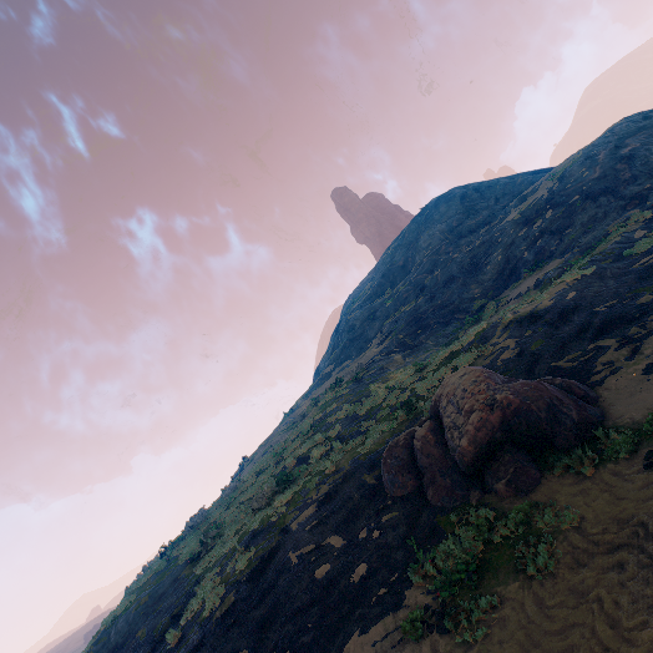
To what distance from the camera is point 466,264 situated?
30752 millimetres

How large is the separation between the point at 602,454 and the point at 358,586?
604cm

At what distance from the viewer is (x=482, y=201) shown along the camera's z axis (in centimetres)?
4039

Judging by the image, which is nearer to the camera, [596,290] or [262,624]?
[262,624]

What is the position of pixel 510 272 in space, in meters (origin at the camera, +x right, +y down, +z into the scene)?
(12.10, -3.60, 25.51)

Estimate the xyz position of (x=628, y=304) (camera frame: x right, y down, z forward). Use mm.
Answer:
(9731, -721, 12433)

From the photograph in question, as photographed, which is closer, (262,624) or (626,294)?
(262,624)

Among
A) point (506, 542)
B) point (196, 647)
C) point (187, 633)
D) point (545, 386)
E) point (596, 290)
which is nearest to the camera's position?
point (506, 542)

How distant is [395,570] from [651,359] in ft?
26.4

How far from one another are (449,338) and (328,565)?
55.4 feet

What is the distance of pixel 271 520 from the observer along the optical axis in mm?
13899

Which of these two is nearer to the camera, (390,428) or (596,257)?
(390,428)

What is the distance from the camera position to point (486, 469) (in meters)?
9.66

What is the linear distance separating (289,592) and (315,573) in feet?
2.60

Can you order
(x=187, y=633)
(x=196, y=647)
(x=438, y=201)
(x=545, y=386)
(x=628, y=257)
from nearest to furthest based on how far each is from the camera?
(x=545, y=386) → (x=196, y=647) → (x=187, y=633) → (x=628, y=257) → (x=438, y=201)

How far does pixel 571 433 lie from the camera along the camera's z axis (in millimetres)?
8875

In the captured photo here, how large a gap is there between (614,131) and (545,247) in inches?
512

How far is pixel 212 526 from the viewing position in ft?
58.1

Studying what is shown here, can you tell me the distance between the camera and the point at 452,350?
705 inches

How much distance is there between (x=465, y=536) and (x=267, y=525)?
7.44 m

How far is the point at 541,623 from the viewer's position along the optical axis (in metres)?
5.89

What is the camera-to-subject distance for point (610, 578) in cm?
565

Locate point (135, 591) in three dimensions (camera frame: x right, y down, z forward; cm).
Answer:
(-792, 1098, 1775)
